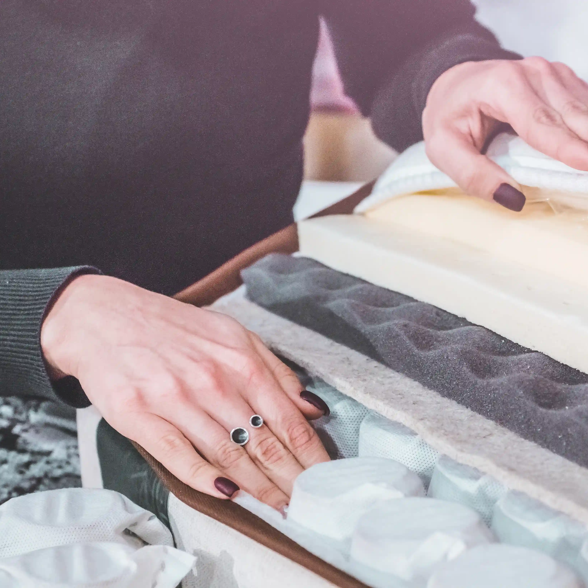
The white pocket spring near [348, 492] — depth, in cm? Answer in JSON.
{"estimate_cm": 46.4}
